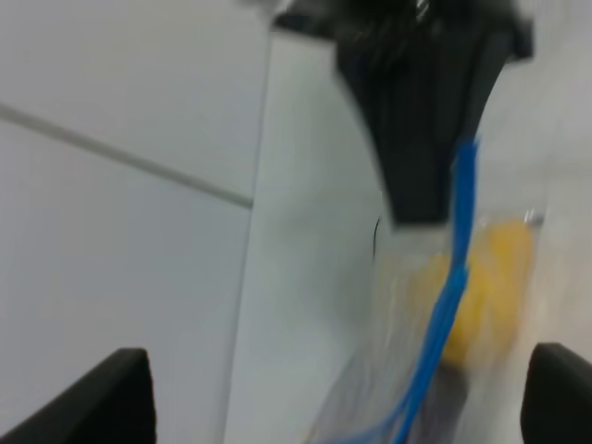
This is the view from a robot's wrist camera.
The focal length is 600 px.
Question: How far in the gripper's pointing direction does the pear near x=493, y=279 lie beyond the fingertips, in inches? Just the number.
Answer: 9.5

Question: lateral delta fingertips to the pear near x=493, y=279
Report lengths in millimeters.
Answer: right by 106

